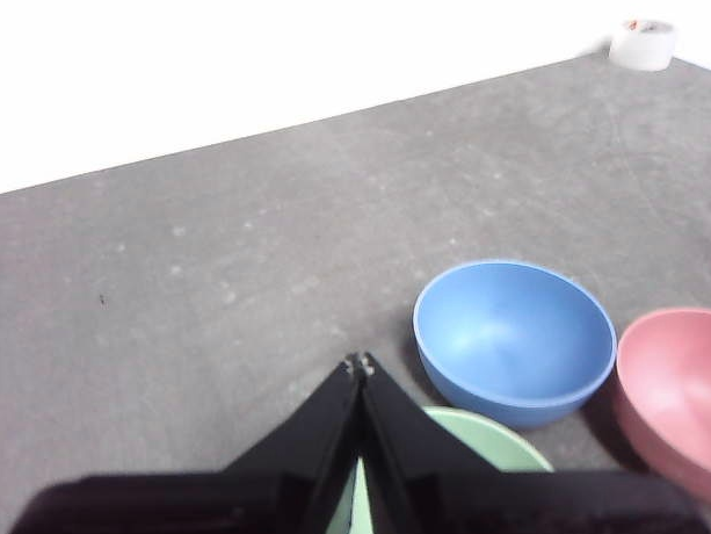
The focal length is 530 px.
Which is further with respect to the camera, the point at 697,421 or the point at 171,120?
the point at 171,120

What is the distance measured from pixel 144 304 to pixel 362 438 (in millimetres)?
476

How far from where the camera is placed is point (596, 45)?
39.72 inches

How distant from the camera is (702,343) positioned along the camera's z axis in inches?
16.74

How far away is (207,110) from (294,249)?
0.300 m

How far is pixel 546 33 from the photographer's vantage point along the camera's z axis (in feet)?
3.084

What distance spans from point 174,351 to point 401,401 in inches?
16.86

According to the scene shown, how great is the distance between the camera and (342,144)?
30.60 inches

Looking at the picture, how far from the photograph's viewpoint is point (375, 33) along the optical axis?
0.802 meters

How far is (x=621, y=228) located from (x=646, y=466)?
0.301 m

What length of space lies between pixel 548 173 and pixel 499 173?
2.47 inches

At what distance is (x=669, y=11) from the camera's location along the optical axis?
3.237ft

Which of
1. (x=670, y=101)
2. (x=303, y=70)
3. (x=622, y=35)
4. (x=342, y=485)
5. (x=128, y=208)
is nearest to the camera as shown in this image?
(x=342, y=485)

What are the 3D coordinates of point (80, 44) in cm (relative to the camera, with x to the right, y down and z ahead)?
(-33.4, -27.0, 64.4)

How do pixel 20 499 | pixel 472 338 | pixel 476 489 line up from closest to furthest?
pixel 476 489
pixel 20 499
pixel 472 338

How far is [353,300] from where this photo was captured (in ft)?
1.747

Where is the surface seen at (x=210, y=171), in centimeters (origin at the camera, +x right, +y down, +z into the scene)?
(-20.1, -13.3, 73.2)

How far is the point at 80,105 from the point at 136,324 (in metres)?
0.346

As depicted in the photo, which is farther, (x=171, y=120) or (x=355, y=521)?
(x=171, y=120)

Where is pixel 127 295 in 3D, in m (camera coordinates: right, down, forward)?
(-0.237, 0.029, 0.550)

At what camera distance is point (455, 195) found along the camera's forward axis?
66.8cm

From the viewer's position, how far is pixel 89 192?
0.704 m

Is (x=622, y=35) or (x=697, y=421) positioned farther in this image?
(x=622, y=35)
